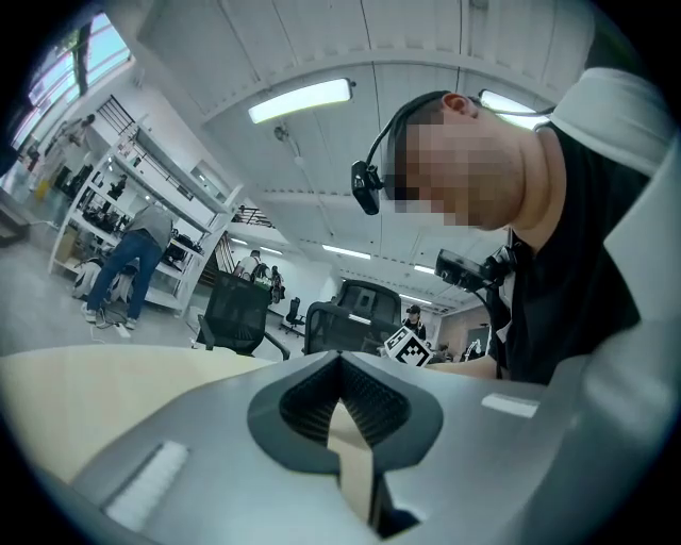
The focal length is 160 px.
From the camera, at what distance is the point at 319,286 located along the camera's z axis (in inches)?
197.21

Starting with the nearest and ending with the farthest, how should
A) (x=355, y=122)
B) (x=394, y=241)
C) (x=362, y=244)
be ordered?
(x=355, y=122) < (x=394, y=241) < (x=362, y=244)

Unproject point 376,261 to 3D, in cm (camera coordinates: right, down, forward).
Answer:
(100.1, -28.9, 439.1)

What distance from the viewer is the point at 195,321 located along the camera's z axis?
1.905 metres

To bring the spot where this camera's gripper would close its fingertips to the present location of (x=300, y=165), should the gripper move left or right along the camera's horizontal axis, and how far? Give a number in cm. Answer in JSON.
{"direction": "left", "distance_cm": 54.5}

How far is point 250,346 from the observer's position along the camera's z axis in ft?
3.580

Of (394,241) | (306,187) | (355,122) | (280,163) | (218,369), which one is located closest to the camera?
(218,369)

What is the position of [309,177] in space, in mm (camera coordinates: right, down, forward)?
(-521, -1590, 2443)

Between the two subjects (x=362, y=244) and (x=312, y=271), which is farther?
(x=312, y=271)

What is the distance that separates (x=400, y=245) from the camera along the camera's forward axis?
10.910 feet

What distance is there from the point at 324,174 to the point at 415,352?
8.749 ft

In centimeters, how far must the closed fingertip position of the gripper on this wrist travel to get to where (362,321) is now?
53.7

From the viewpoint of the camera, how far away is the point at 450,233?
2.393 m

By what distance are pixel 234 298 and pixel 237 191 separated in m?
2.751

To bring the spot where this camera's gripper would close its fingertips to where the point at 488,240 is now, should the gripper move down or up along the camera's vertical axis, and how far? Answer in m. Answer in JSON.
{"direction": "up", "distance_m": 0.541}

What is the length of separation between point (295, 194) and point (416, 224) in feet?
7.643

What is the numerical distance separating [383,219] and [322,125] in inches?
70.97

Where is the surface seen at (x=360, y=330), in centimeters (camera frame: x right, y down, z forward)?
(8.4, 24.8, 64.9)

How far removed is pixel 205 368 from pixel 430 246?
3.481 metres

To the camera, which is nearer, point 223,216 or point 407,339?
point 407,339

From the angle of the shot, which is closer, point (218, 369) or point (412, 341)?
point (412, 341)

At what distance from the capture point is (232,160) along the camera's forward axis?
7.604 ft

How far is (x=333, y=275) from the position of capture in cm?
528.7

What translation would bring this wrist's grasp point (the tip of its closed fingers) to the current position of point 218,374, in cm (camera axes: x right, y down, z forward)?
(-29.0, 18.6, 17.2)

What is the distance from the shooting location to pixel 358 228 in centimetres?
332.9

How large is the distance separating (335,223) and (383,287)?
2998 mm

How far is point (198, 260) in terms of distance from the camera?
2.214m
